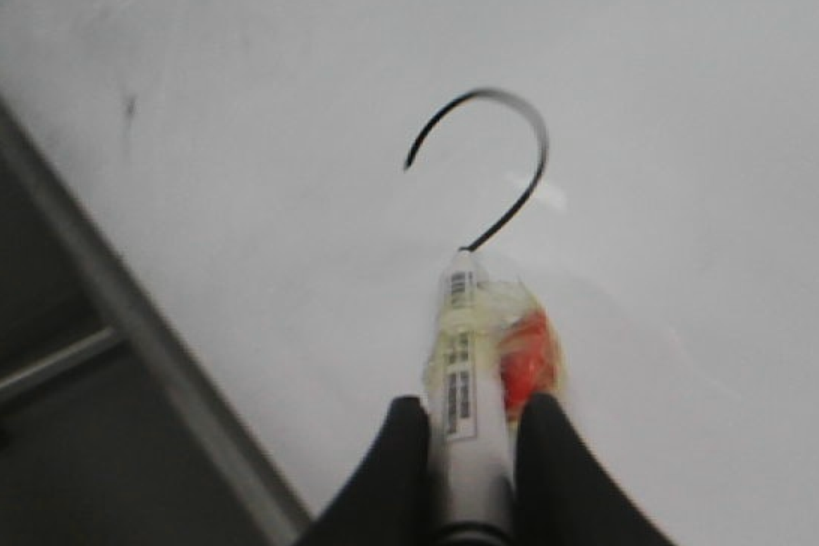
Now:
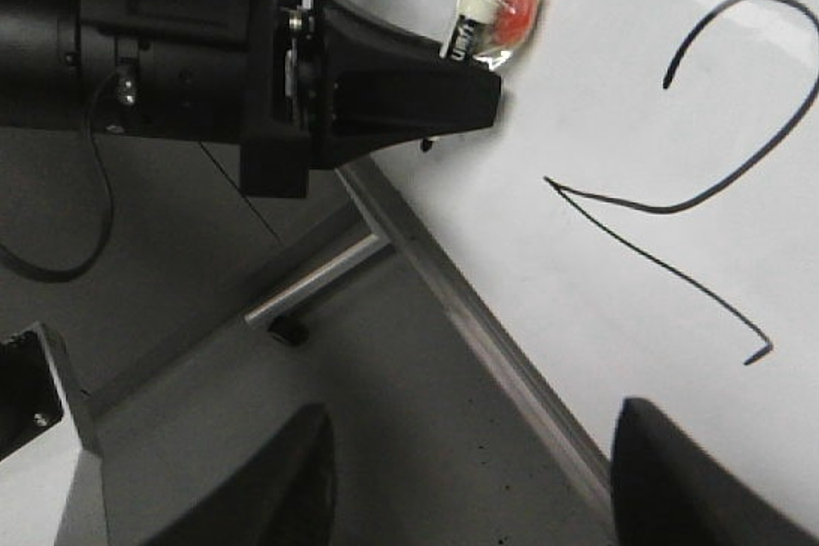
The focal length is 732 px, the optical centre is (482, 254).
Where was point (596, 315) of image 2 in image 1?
[331, 391]
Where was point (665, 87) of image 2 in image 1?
[415, 163]
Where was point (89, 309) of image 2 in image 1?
out of view
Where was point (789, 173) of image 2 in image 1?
[521, 249]
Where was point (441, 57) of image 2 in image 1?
moved
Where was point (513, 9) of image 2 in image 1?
moved
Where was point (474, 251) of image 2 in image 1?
[206, 321]
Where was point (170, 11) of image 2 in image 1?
moved
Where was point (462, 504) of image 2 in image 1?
out of view
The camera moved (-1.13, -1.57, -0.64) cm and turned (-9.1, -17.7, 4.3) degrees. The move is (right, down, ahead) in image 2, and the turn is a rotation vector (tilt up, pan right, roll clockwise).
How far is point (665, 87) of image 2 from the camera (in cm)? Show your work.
Match in image 1: (415, 163)
Lens distortion: small
Without the rotation = (415, 163) rotated by (9.1, 17.7, -4.3) degrees = (634, 35)
Shift in y = 35 - 87 = -52 px
Pixels from centre = 35 - 254 = -219 px
Depth = (focal length * move down - pixels from centre * move ahead) / shift = (732 * (-1.57) - (-219) * (-0.64)) / (-52) = (-1149.24 - 140.16) / (-52) = -1289.4 / (-52) = 24.8 cm
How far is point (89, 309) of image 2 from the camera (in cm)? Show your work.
Match in image 1: out of view, so can't triangulate
Estimated depth ≈ 126.3 cm
